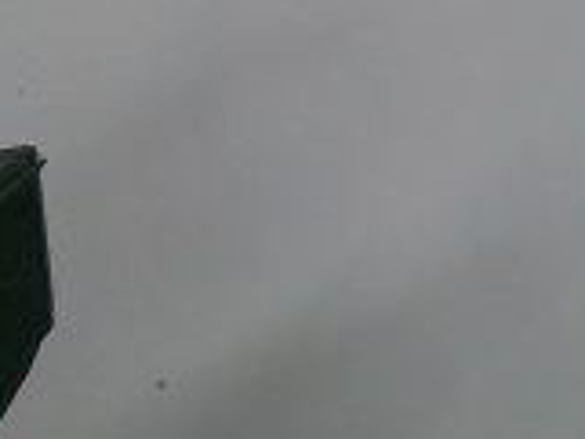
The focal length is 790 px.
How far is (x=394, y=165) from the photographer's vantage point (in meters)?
0.16

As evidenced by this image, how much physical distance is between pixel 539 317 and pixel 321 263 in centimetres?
4.0

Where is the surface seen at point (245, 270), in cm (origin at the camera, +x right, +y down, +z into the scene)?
(-0.9, 0.9, 15.0)

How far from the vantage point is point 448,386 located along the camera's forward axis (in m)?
0.14

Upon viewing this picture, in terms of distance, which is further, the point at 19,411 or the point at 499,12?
the point at 499,12

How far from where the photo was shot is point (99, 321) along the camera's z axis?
147mm

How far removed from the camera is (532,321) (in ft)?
0.47

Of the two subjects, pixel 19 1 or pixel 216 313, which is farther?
pixel 19 1

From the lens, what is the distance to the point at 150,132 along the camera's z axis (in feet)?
0.55

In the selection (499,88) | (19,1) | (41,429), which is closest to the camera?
(41,429)

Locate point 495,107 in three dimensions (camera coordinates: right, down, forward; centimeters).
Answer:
(4.3, -2.4, 16.4)

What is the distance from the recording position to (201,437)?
0.14 metres

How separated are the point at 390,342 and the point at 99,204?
0.06 meters

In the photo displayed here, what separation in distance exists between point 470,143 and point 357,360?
0.168 ft

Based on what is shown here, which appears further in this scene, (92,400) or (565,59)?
(565,59)

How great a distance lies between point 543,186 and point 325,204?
0.140 ft

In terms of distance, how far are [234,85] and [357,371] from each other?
0.224 ft

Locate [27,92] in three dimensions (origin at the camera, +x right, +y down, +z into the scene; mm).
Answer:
(-59, -29, 174)

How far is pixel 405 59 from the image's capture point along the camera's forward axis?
0.561 ft

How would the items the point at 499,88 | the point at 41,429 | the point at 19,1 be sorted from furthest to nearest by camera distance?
the point at 19,1 > the point at 499,88 > the point at 41,429

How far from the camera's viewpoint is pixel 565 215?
0.495 feet

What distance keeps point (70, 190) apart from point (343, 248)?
0.06 m

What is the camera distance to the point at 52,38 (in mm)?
181
